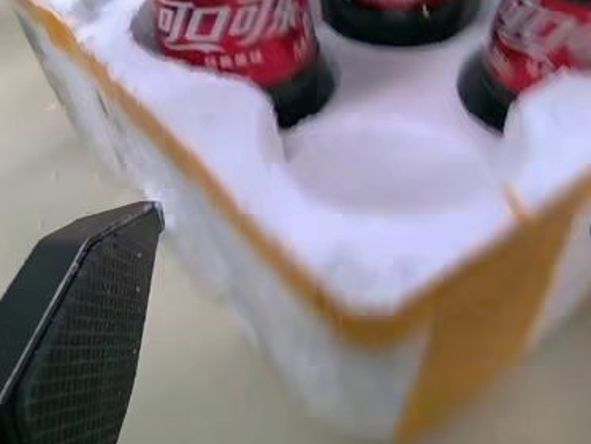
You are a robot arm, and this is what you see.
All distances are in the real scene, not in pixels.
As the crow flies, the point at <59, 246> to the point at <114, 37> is 13.3 cm.
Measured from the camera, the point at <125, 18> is 19.9 cm away.
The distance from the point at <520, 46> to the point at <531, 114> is 3.5 cm.
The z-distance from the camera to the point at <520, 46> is 17.7 cm.
